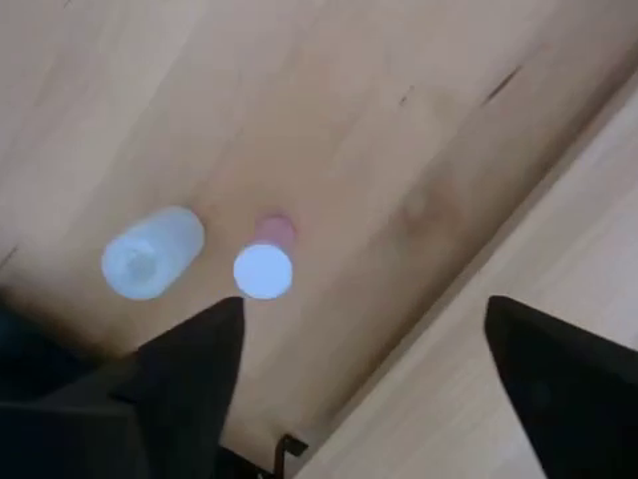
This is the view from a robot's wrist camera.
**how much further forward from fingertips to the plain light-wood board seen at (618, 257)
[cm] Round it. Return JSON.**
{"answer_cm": 10}

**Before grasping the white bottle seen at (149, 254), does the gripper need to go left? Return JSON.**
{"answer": true}

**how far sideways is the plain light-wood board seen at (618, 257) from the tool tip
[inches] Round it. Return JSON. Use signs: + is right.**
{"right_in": 5}

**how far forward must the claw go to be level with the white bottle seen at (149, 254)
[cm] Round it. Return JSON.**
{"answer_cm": 8}

